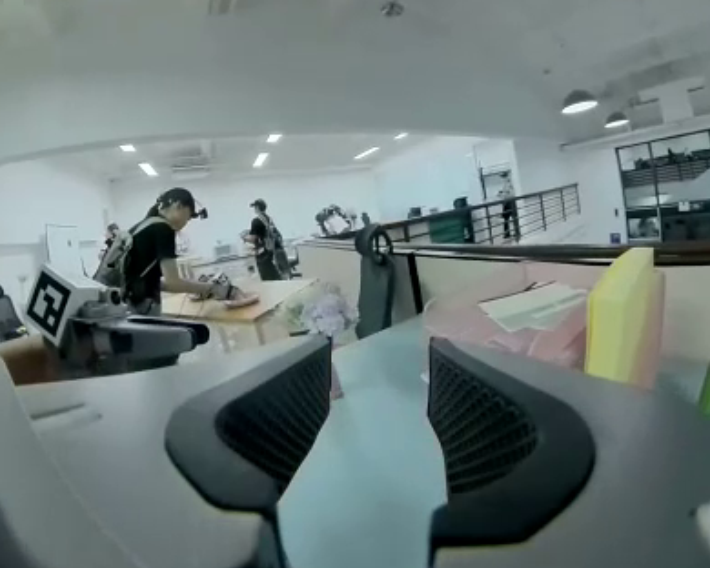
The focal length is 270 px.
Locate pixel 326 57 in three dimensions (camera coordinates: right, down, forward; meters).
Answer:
(-0.369, -2.455, 2.348)

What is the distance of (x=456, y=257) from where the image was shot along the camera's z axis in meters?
1.005

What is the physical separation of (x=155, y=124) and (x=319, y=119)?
163.1 cm

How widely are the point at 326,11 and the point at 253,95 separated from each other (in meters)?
1.444

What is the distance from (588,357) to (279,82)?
121.53 inches

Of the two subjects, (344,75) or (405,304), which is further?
(344,75)

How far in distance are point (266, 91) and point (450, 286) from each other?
101.29 inches

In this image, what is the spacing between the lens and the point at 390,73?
269.8 centimetres

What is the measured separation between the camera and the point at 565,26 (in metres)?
2.006

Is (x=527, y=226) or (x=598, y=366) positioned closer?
(x=598, y=366)

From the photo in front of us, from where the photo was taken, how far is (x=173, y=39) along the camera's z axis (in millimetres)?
1695

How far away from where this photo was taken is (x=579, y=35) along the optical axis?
2.108 meters

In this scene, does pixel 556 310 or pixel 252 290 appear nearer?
pixel 556 310

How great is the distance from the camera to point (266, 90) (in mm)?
2228

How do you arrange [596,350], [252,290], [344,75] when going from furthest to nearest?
[344,75] → [252,290] → [596,350]

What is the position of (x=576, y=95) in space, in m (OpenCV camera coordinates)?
(3.004, -2.336, 2.400)

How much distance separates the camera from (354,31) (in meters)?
2.353

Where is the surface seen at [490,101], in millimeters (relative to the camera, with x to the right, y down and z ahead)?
(2276, -2936, 3523)

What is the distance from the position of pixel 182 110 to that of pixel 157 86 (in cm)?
35.3

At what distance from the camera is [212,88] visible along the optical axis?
2.017 m

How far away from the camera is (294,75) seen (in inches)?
89.91

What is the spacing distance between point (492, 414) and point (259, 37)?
10.942 feet

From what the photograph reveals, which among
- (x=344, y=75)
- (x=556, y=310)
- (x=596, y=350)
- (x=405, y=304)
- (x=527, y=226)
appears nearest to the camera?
(x=596, y=350)
